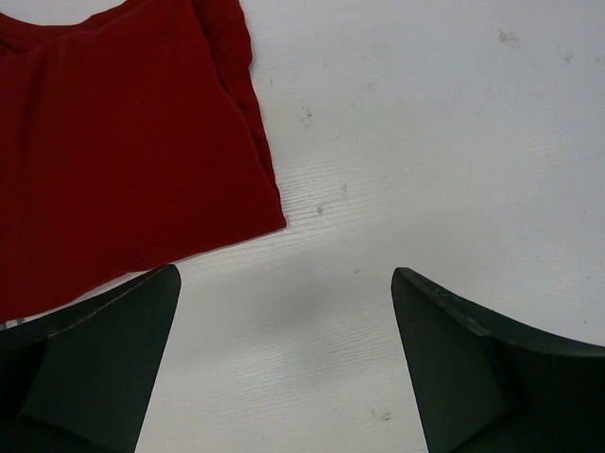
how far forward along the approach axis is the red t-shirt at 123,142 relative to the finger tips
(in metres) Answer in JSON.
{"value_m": 0.156}
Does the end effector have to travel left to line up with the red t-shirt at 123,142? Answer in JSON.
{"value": true}
